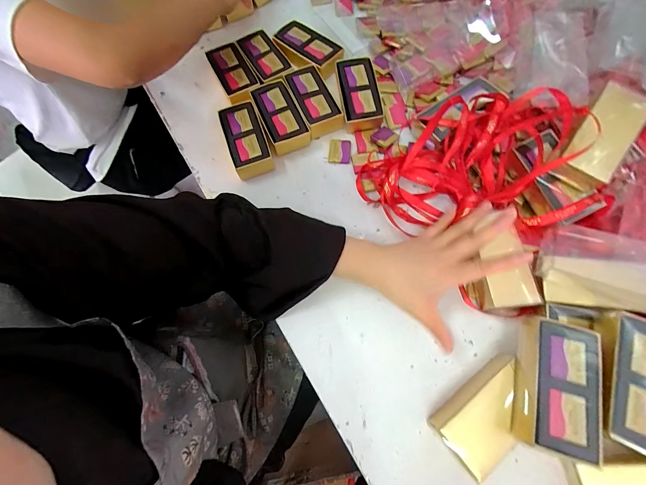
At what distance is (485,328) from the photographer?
34.5 cm

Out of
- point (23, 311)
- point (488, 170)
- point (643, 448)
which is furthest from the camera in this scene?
point (488, 170)

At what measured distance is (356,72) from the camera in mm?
449

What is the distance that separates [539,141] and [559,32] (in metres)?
0.164

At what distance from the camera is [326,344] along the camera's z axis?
34.7cm

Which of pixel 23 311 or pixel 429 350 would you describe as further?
pixel 429 350

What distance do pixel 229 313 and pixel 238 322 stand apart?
23 mm

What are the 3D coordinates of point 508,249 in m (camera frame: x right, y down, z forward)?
(0.183, 0.007, 0.281)

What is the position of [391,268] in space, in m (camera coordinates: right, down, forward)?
(0.077, 0.029, 0.317)

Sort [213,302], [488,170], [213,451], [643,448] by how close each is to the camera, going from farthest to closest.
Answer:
[213,302]
[488,170]
[213,451]
[643,448]

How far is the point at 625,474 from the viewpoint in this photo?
26.2 cm

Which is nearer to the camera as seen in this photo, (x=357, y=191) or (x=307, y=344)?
(x=307, y=344)

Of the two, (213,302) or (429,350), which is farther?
(213,302)

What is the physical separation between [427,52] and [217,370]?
0.605 meters

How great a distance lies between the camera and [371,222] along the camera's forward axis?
1.301ft

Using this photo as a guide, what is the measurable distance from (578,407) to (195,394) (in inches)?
14.88

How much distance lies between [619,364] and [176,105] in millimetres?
690

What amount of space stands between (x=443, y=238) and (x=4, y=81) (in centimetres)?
67.9

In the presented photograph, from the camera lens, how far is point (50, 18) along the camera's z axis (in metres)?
0.277

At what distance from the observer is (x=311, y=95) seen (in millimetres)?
445

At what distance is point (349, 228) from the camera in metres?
0.396

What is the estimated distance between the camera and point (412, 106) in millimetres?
463

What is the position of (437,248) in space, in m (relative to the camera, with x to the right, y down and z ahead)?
(0.130, 0.007, 0.323)
